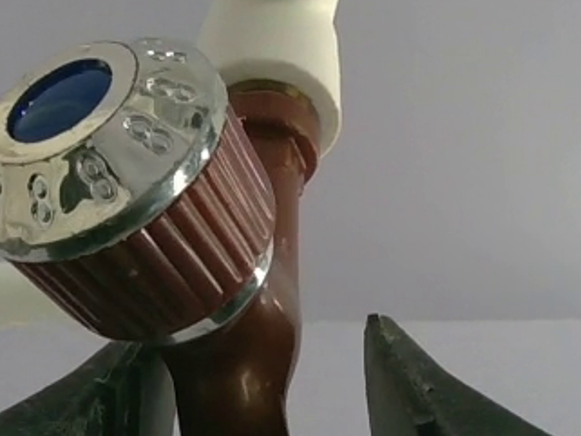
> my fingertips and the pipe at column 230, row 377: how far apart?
3.5 cm
